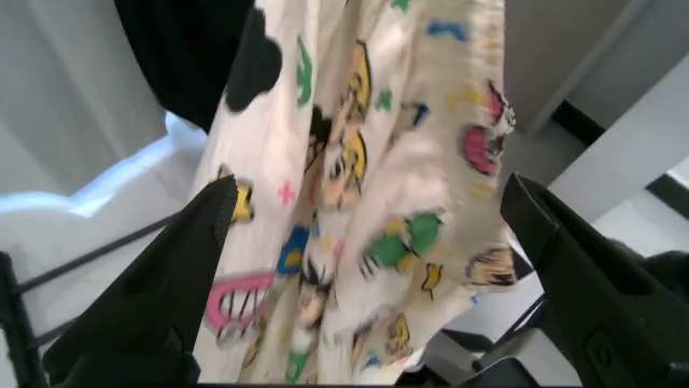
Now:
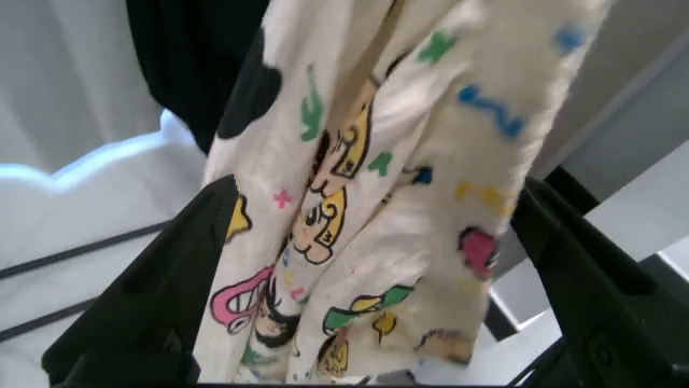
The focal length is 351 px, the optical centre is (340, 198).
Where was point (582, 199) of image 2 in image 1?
[589, 129]
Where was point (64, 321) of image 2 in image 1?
hidden
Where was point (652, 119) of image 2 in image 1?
[655, 36]
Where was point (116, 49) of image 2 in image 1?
[108, 64]
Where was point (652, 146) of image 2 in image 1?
[658, 64]
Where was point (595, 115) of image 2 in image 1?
[594, 43]
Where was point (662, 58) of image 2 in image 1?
out of view
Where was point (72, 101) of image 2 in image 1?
[78, 123]
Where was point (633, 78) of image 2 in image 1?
out of view
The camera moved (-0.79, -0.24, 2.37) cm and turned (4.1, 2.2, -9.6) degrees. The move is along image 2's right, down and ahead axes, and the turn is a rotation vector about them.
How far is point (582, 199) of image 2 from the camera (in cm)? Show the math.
Same point in image 1: (589, 129)
Lens distortion: small
With the camera's turn undone = (589, 129) rotated by (-4.1, -2.2, 9.6) degrees = (573, 196)
Shift in x = 573 − 582 = -9 px, too small to triangulate
Depth by eye ≈ 138.0 cm
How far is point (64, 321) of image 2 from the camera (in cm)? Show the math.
Same point in image 1: hidden, so can't triangulate
Depth by eye ≈ 72.3 cm
